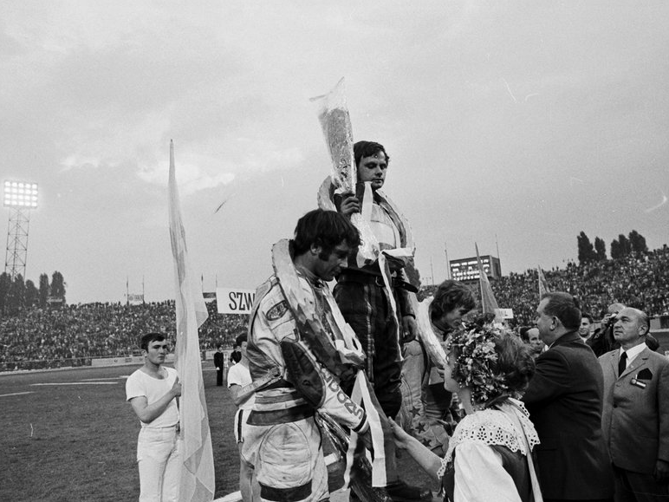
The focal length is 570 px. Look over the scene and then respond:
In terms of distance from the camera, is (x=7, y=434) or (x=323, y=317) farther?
(x=7, y=434)

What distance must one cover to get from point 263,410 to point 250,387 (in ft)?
0.50

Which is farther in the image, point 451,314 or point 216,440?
point 216,440

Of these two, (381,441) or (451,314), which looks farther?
(451,314)

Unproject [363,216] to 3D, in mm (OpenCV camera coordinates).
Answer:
(187, -221, 3648)

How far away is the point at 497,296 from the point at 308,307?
43.9m

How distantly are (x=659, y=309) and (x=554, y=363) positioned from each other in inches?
1287

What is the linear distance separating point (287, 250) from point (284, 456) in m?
0.88

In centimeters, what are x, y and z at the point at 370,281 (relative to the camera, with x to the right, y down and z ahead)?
(23, 19, 356)

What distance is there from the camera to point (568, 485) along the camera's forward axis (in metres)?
3.16

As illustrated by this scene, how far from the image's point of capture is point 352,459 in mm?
2440

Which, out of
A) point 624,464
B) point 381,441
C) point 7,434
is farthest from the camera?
point 7,434

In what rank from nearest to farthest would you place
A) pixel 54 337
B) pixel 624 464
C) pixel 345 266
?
pixel 345 266, pixel 624 464, pixel 54 337

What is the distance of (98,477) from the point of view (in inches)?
330

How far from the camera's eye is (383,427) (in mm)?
2539

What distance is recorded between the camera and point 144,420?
5246 millimetres

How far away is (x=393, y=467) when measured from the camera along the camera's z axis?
3197 mm

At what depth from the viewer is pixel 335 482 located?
4.03 meters

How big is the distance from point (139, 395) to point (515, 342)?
393cm

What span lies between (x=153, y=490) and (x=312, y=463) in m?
3.27

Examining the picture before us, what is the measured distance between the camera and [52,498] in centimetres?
727

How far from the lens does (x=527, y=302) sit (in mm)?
39228

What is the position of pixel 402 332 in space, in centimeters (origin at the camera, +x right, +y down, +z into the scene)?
(47, 56, 391)
